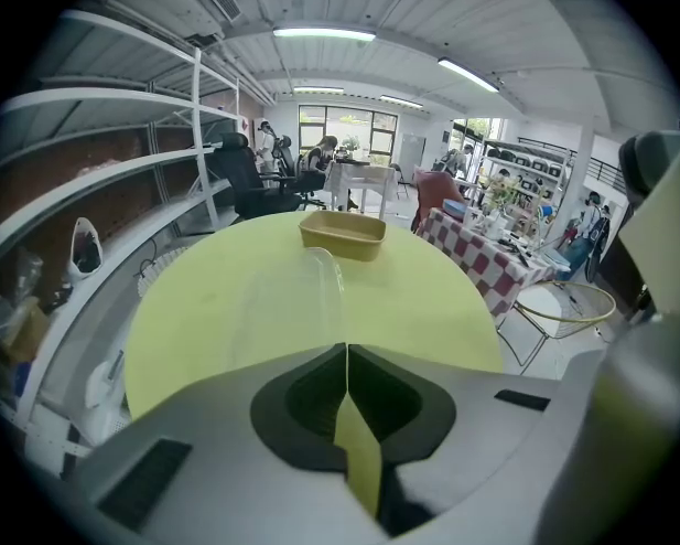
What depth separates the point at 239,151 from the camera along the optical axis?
1.254m

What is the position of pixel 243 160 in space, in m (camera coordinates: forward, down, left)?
(1.302, -1.081, 0.952)

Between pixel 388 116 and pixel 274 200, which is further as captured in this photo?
pixel 388 116

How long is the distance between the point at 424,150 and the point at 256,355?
6880 millimetres

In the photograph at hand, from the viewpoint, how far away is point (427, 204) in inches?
47.66

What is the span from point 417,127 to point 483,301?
6707mm

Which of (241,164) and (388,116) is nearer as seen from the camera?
(241,164)

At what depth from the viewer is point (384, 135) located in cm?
462.1

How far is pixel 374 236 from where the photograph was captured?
0.369 meters

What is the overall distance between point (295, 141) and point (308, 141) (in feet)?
1.375

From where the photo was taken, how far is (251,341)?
0.588 feet

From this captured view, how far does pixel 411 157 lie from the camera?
190.31 inches

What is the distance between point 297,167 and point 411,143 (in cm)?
477.6

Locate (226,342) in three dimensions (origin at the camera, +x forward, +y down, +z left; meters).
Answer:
(0.173, 0.086, 0.137)

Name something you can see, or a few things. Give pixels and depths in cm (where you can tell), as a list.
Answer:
- clear plastic tray [287,309]
- tan rectangular tray [344,231]: 38.8 cm

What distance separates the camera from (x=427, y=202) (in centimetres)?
119.1

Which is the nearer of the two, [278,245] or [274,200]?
[278,245]

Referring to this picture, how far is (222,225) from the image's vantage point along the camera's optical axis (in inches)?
67.90
